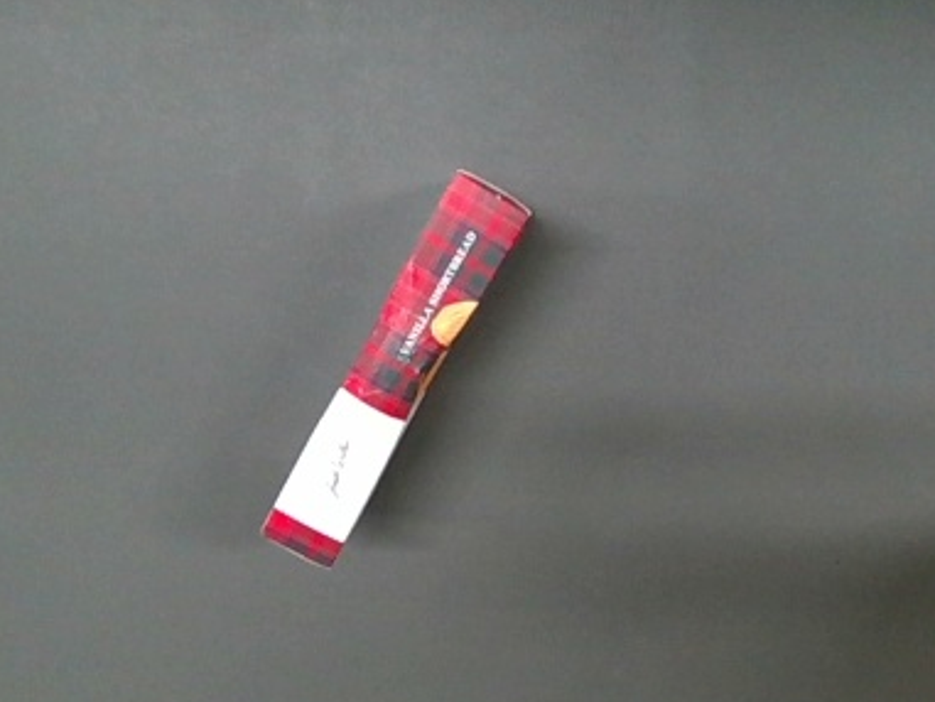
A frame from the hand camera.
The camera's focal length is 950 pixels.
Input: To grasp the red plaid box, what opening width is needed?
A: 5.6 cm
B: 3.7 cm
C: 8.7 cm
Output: B
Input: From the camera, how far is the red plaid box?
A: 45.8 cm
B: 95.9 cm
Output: A
